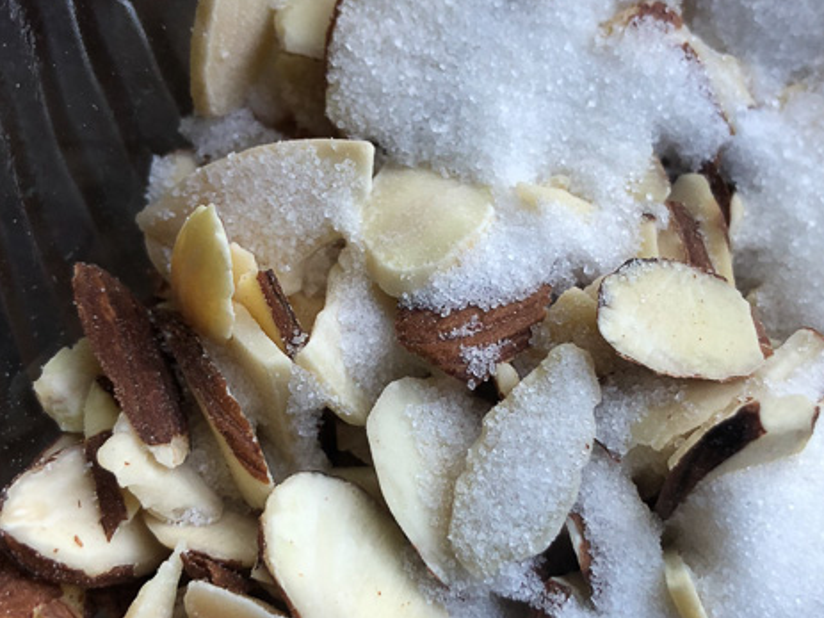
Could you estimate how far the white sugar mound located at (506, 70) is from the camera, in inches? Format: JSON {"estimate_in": 5.4}
